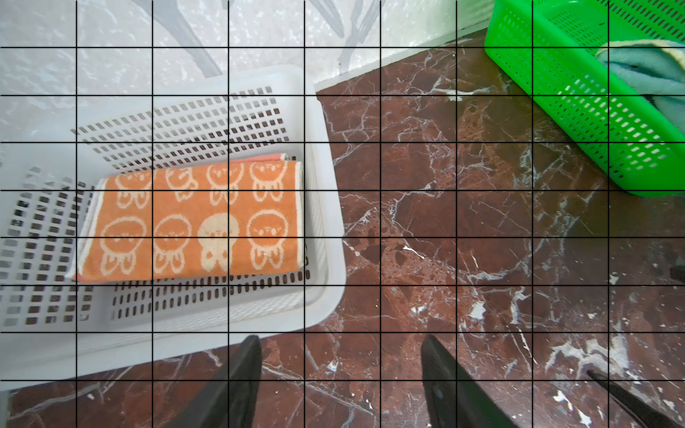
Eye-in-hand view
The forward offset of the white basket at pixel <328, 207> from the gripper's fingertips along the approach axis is 5.2 in.
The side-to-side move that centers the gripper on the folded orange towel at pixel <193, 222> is 7.1 in left.
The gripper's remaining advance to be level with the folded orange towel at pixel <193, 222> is 7.9 in.
